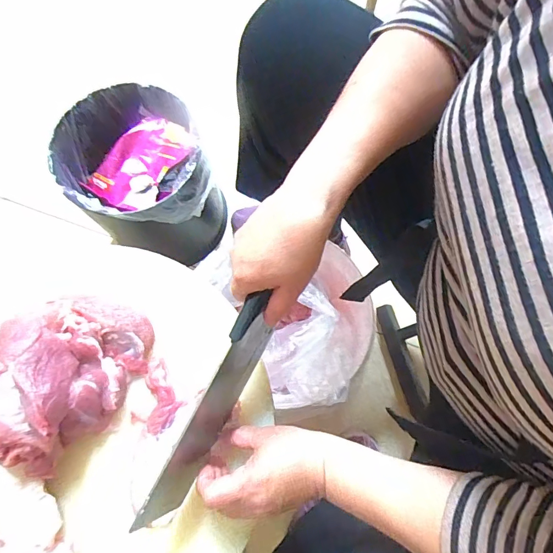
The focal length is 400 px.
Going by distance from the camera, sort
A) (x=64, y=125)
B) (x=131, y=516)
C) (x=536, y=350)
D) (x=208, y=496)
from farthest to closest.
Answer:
(x=64, y=125) → (x=131, y=516) → (x=208, y=496) → (x=536, y=350)

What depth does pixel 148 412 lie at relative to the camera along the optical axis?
16.74 inches

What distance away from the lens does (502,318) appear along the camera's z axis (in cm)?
20.3

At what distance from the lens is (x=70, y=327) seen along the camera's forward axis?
1.371ft

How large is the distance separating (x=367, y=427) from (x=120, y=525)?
0.43 metres

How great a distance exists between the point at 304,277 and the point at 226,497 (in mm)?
197

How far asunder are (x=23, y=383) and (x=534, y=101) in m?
0.43

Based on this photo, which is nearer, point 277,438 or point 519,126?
point 519,126

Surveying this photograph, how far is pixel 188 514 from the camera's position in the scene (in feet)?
1.27

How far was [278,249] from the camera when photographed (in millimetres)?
304

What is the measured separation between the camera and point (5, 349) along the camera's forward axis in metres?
0.37

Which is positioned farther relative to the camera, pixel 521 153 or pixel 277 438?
pixel 277 438

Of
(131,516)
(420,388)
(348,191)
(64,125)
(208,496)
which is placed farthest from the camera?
(420,388)

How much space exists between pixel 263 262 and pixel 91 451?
0.931 ft

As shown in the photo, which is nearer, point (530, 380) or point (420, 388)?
point (530, 380)

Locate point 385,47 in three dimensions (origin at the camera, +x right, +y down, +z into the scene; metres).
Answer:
(0.087, -0.184, 0.319)

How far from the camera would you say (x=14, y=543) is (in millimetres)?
362

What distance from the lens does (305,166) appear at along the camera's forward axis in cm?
31.6

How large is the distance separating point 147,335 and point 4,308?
62.0 cm

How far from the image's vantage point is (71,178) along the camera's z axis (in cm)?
60.8

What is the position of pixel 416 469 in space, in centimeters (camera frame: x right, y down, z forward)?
(11.3, 15.5, 31.8)

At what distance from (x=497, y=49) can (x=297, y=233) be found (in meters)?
0.16

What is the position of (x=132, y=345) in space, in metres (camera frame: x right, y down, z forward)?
(-0.155, 0.074, 0.427)
